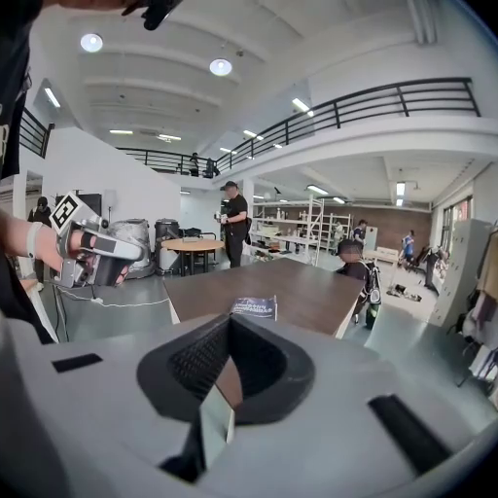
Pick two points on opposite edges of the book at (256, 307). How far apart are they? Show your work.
Real size ≈ 18.3 cm
Opposite edges: (231, 307), (277, 307)
Apparent size = 277 − 231 = 46 px
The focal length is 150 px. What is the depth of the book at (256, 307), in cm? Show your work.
Depth = focal length × real size ÷ apparent size = 150 × 18.3 ÷ 46 = 59.7 cm
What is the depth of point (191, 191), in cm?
662.4
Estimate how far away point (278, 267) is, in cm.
117.3
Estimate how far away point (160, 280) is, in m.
2.512
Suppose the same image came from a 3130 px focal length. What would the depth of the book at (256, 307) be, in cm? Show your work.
Depth = focal length × real size ÷ apparent size = 3130 × 18.3 ÷ 46 = 1245.2 cm
